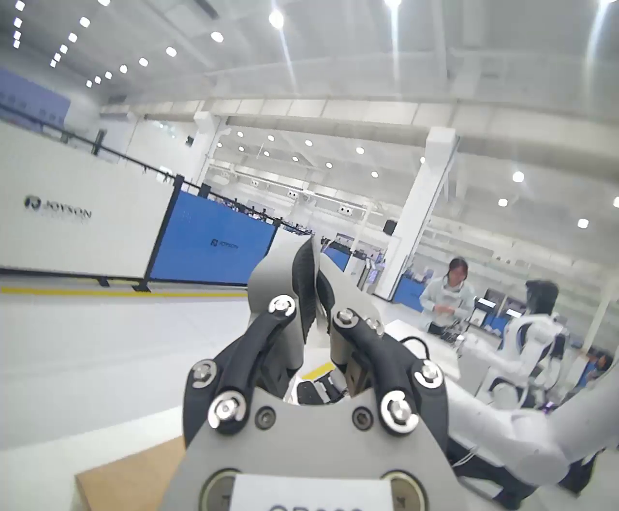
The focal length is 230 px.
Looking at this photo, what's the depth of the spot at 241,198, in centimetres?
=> 735cm
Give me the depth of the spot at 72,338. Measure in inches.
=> 50in
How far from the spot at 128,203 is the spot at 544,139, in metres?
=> 6.17m
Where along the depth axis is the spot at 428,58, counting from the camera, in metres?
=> 3.96m
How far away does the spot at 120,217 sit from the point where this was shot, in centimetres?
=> 182cm
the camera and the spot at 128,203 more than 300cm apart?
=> nope
